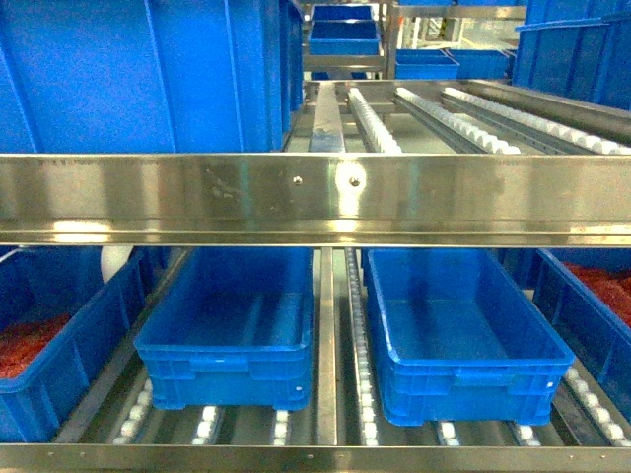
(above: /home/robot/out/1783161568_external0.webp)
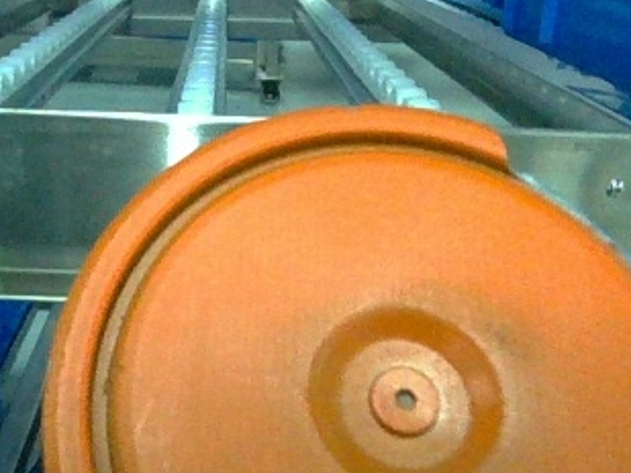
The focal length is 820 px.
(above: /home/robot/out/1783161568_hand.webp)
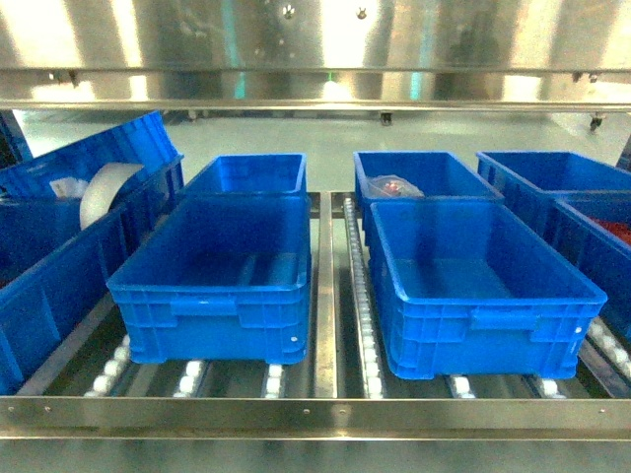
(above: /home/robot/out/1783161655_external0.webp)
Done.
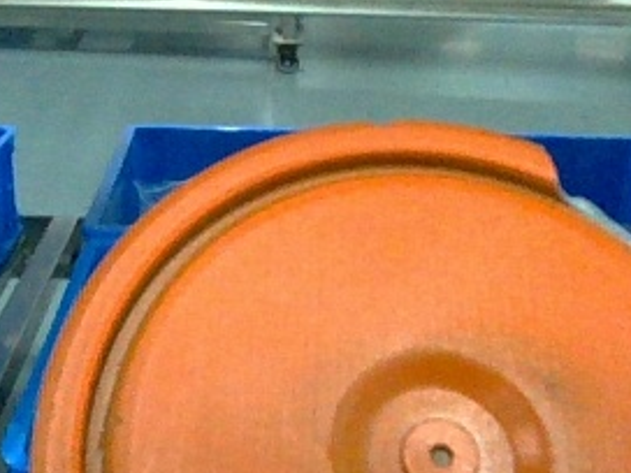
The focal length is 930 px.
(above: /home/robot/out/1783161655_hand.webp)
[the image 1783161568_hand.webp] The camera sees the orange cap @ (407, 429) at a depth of sixty-six millimetres.
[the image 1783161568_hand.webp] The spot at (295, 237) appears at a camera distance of sixty-five millimetres.
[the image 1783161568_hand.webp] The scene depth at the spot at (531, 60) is six hundred eighteen millimetres.
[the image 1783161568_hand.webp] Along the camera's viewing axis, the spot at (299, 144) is sixty-eight millimetres out.
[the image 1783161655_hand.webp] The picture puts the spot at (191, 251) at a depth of sixty-six millimetres.
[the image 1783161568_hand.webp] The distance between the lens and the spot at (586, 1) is six hundred fifty millimetres.
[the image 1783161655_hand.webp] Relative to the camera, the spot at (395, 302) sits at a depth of sixty-seven millimetres.
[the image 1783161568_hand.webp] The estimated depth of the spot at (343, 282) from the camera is sixty-six millimetres.
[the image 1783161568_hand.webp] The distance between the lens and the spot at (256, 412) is sixty-four millimetres.
